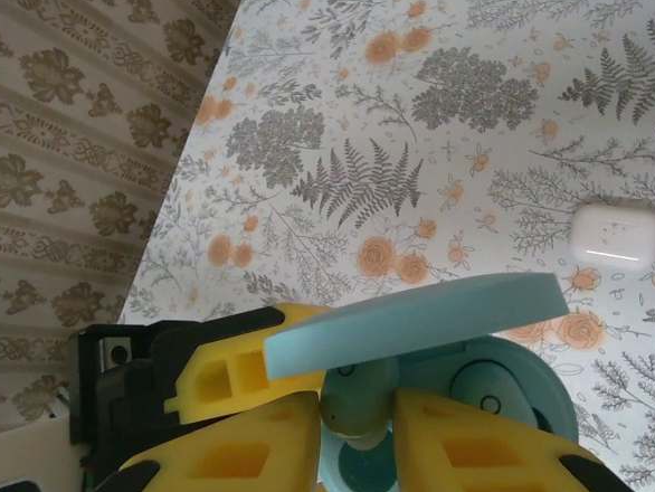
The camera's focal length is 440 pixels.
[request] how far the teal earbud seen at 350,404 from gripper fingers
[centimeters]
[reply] 0.3
